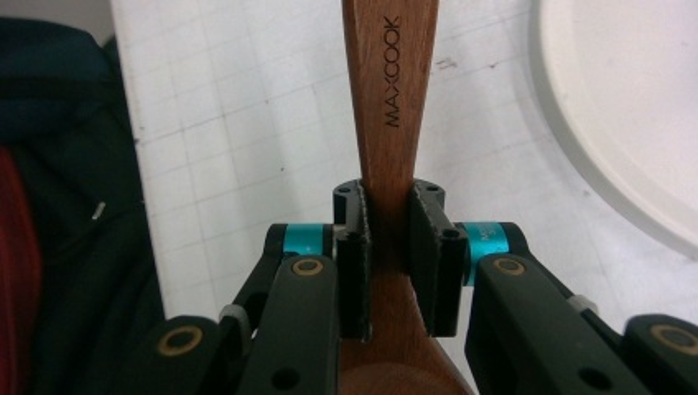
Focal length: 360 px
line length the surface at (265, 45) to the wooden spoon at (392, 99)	124 mm.
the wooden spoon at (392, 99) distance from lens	83 mm.
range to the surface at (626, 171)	134 mm.
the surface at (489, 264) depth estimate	68 mm.
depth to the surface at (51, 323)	264 mm.
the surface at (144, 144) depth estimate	189 mm.
